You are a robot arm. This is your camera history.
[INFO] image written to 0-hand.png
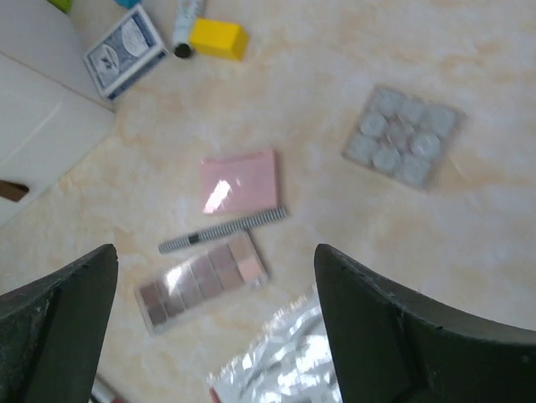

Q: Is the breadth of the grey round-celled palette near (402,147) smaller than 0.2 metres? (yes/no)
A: Yes
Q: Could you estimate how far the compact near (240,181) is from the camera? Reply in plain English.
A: The compact near (240,181) has a depth from the camera of 0.334 metres.
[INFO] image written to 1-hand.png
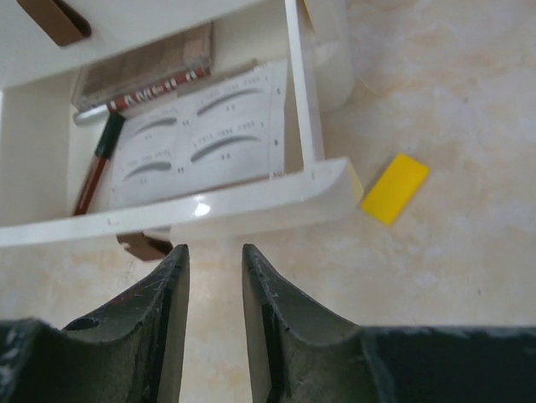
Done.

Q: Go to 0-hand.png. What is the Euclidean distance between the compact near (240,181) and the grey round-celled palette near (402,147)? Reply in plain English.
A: The 3D distance between the compact near (240,181) and the grey round-celled palette near (402,147) comes to 0.136 metres.
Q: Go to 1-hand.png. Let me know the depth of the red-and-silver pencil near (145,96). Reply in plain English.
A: The red-and-silver pencil near (145,96) appears at a camera distance of 0.296 metres.
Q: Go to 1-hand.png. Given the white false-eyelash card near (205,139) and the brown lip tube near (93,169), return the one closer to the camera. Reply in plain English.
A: Of the white false-eyelash card near (205,139) and the brown lip tube near (93,169), the one in front from the camera's view is the white false-eyelash card.
